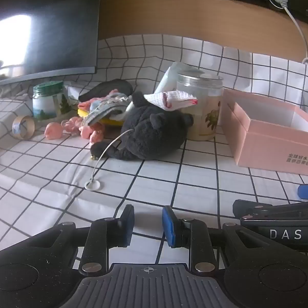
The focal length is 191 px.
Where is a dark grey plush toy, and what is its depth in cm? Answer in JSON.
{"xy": [153, 134], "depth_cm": 20.5}
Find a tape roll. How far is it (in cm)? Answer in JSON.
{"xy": [23, 126], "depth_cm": 27.9}
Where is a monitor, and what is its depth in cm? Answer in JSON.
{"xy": [32, 35], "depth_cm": 34.0}
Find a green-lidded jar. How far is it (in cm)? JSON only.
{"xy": [49, 101], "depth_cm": 31.4}
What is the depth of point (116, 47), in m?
0.417
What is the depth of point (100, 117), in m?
0.236
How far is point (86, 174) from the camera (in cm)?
21.8
